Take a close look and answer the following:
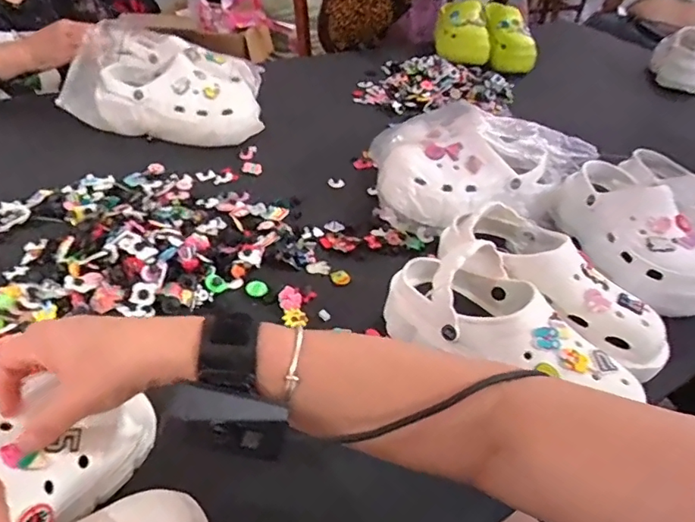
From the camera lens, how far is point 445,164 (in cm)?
70.6

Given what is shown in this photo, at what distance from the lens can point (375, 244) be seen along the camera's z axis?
26.98 inches

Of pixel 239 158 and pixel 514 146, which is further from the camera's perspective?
pixel 239 158

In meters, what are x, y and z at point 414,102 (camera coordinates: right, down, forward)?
(0.134, -0.318, 1.034)

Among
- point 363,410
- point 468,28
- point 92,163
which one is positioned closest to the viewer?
point 363,410

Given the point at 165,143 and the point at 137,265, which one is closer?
the point at 137,265

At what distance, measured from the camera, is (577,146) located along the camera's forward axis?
2.572 feet

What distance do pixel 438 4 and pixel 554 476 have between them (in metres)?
1.352

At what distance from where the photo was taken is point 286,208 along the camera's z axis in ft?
2.393

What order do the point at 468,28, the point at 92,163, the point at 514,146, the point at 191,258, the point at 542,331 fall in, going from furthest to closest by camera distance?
the point at 468,28 → the point at 92,163 → the point at 514,146 → the point at 191,258 → the point at 542,331

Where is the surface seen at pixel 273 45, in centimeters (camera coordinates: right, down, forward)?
(-38.0, -110.9, 265.2)

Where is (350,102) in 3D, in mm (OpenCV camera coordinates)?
(6, -324, 1055)

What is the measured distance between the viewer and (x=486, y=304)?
55.0 centimetres

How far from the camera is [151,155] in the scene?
0.819m

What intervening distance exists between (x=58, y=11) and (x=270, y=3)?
1.789 m

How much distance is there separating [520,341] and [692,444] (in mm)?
206

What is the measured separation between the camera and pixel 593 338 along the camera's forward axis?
53.2 centimetres

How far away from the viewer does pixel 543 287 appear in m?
0.541

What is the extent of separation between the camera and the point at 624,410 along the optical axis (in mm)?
304

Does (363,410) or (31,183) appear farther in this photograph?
(31,183)

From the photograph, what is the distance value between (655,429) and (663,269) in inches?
15.29

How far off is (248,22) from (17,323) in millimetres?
2210

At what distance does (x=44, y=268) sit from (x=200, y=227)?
18.5 centimetres
